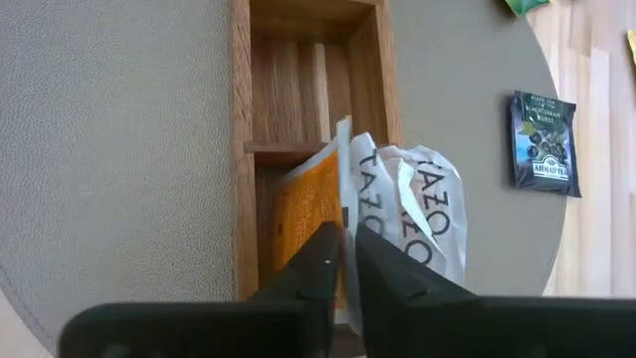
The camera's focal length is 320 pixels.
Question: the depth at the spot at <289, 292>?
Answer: 6.1 centimeters

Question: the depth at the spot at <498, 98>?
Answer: 24.1 centimeters

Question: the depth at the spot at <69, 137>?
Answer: 15.6 centimeters

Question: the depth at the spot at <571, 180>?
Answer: 24.2 centimeters

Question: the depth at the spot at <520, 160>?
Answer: 23.1 centimeters

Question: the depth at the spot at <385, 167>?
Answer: 11.4 centimeters

